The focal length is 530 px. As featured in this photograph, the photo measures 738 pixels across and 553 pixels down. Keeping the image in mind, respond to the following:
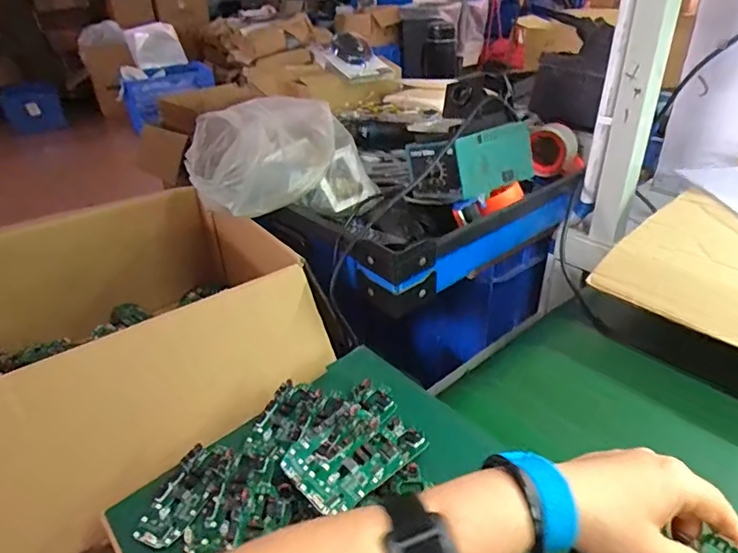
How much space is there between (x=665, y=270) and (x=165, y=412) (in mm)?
552

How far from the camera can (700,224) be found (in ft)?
2.052

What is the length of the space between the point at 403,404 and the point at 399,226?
29.0 centimetres

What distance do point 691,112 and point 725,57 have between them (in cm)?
9.4

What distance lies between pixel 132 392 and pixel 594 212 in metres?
0.662

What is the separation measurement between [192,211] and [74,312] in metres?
0.230

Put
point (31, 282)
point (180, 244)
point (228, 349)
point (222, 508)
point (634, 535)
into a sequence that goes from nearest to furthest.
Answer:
1. point (634, 535)
2. point (222, 508)
3. point (228, 349)
4. point (31, 282)
5. point (180, 244)

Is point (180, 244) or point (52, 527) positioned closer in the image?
point (52, 527)

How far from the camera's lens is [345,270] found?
64.2 centimetres

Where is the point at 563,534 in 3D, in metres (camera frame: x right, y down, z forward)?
(0.105, 0.140, 0.285)

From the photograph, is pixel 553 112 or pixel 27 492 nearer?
pixel 27 492

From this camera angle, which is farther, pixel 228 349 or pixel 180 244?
pixel 180 244

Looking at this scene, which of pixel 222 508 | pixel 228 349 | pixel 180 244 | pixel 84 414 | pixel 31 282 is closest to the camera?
pixel 222 508

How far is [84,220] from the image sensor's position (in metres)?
0.697

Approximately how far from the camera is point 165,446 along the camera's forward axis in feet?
1.702

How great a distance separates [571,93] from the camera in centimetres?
86.3

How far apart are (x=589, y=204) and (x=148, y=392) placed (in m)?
0.650

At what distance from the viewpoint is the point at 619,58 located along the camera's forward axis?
2.211ft

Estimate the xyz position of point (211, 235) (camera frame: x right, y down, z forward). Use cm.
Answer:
(-26.9, -7.1, 89.6)

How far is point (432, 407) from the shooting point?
0.542 metres

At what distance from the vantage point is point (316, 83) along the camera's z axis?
3.258 feet

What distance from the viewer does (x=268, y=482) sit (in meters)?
0.439

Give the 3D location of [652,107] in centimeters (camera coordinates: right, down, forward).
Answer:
(36.5, -21.8, 67.7)
